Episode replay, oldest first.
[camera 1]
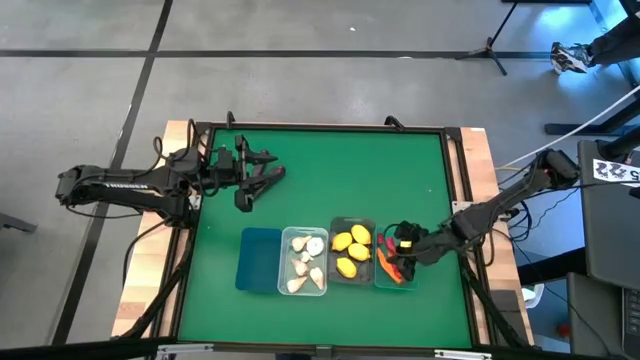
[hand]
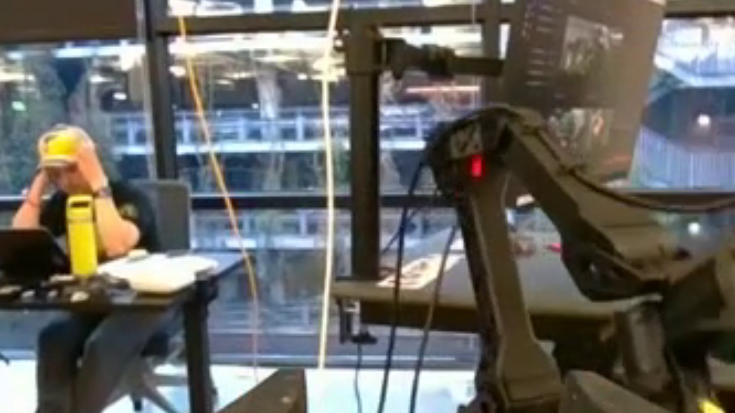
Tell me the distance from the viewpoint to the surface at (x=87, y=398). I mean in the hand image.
Around 2.25 metres.

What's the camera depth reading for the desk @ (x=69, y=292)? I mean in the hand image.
Around 1.84 metres.

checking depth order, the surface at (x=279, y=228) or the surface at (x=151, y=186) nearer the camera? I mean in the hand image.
The surface at (x=151, y=186).

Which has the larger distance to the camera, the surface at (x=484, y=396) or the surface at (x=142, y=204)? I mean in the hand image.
The surface at (x=142, y=204).

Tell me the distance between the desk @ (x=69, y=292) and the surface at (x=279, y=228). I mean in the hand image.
Around 1.36 metres.

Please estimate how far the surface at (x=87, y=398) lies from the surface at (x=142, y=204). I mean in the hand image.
Around 0.68 metres.

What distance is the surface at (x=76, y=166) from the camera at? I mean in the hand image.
Around 2.02 metres.

